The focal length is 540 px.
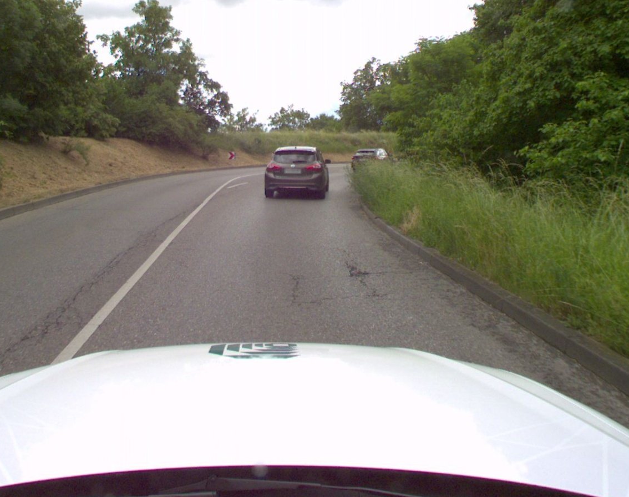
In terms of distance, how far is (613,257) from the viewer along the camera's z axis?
4499 millimetres

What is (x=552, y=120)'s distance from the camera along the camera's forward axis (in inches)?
355

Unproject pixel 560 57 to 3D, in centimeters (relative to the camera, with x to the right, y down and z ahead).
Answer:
(360, -283, 813)

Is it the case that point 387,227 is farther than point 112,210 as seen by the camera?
No

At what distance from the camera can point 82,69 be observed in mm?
19261

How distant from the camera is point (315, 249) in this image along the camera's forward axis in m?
8.05

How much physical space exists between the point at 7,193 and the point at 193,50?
26.6 meters

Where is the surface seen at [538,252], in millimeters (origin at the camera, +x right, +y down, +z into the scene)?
(1889, -18, 5041)

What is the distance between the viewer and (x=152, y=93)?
33.0m

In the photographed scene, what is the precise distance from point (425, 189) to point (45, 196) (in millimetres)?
9574

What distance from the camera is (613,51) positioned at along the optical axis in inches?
320

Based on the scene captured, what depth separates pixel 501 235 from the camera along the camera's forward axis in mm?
5819

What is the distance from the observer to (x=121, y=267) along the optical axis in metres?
6.53

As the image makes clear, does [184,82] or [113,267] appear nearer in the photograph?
[113,267]

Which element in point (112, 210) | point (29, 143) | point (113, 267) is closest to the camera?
point (113, 267)

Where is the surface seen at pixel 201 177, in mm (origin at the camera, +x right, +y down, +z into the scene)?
(-5350, -3264, 24502)

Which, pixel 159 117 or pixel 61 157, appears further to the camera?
pixel 159 117

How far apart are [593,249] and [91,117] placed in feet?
87.1

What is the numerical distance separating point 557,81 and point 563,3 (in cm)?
182

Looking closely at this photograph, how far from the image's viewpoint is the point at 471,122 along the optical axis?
11.1m

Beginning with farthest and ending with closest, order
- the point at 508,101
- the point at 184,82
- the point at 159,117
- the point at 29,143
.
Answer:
1. the point at 184,82
2. the point at 159,117
3. the point at 29,143
4. the point at 508,101

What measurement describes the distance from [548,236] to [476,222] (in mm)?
1360

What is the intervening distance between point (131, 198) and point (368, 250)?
862 cm
